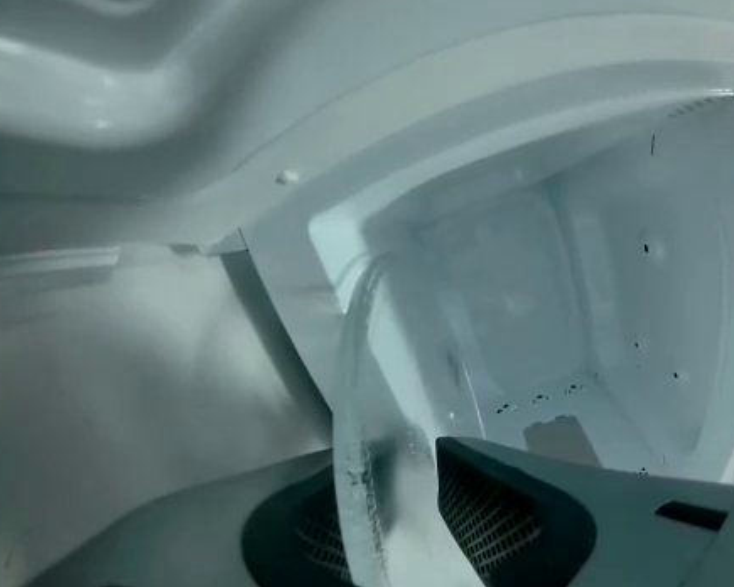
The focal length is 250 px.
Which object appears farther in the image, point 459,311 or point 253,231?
point 459,311

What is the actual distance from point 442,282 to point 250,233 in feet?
0.843

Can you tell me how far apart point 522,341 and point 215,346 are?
0.340 meters

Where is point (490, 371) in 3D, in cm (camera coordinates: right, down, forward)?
(17.3, 11.1, 32.2)

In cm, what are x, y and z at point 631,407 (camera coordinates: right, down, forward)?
(29.2, 12.4, 17.5)

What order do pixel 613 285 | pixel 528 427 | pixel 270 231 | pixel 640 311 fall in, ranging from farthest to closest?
pixel 528 427, pixel 613 285, pixel 640 311, pixel 270 231

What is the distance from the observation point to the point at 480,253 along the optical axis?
0.290 meters

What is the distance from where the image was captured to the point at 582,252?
23.4cm

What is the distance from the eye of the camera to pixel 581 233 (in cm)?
22.7

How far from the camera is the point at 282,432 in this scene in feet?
0.357

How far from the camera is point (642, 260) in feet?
0.485

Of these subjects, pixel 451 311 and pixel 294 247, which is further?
pixel 451 311

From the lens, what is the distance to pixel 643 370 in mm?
164

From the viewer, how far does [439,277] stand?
0.310m

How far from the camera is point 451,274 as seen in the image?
12.05 inches

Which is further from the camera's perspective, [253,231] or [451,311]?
[451,311]

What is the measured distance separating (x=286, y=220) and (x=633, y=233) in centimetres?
26.8

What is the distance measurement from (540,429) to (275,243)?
341 millimetres

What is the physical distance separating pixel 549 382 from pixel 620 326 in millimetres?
135

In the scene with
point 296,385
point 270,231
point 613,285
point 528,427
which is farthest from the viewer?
point 528,427

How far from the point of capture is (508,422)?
0.923 feet

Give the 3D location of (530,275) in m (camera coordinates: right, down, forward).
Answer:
(0.202, -0.025, 0.277)

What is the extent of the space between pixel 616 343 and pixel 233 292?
36.6 cm
